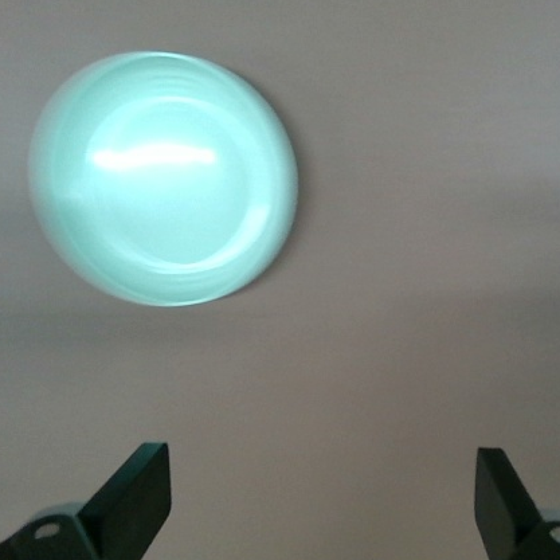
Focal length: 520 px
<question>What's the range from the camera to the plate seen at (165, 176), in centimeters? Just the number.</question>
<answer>42.9</answer>
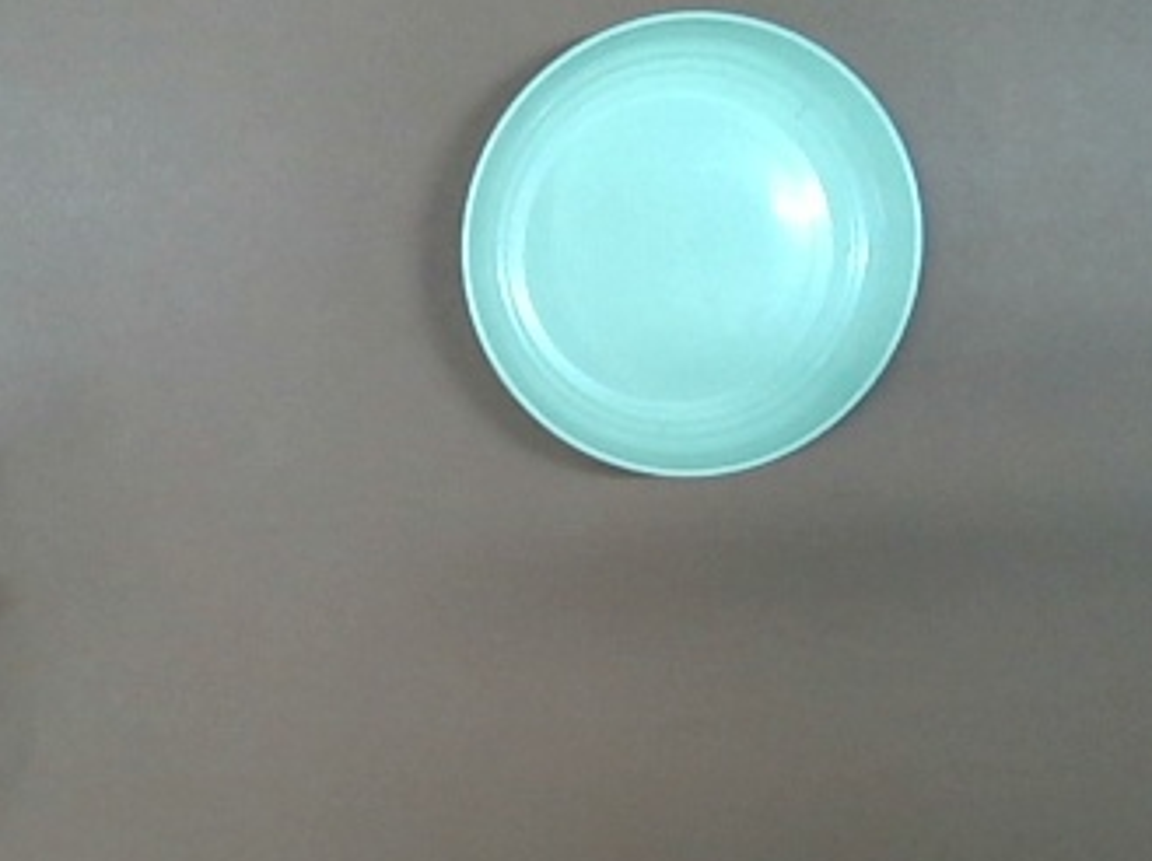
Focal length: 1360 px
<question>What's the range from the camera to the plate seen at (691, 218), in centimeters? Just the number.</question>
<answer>60.0</answer>
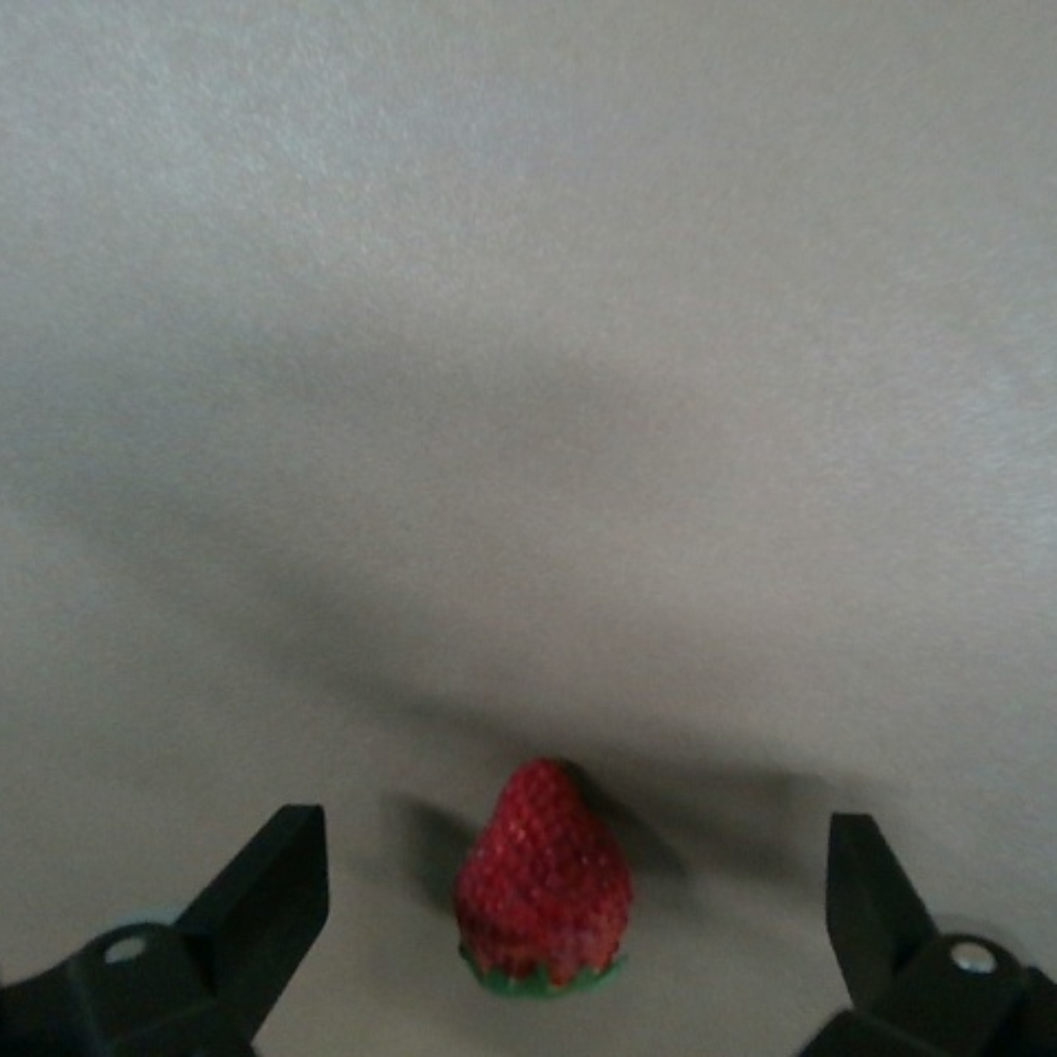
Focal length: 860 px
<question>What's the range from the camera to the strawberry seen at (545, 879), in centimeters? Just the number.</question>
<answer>14.2</answer>
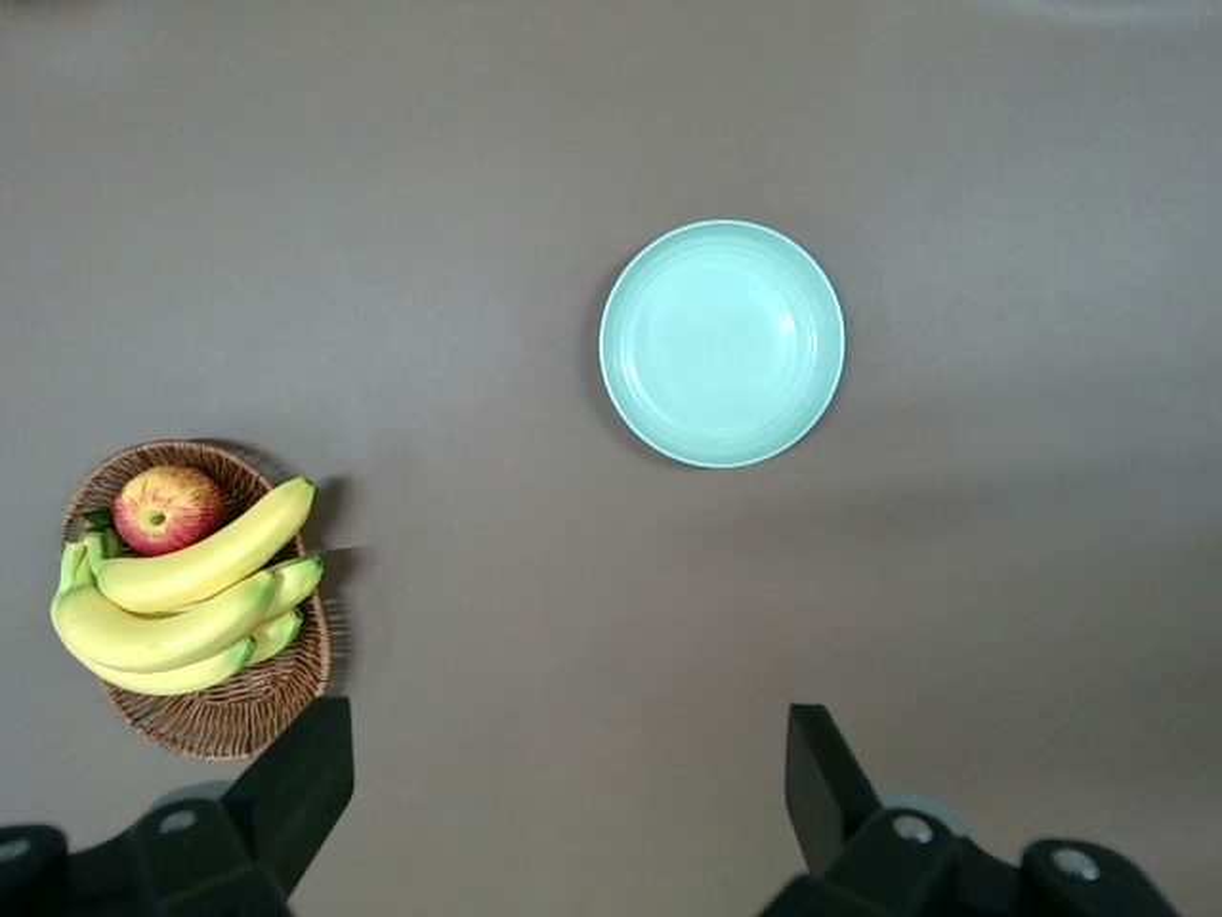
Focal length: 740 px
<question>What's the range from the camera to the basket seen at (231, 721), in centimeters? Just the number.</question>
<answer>64.9</answer>
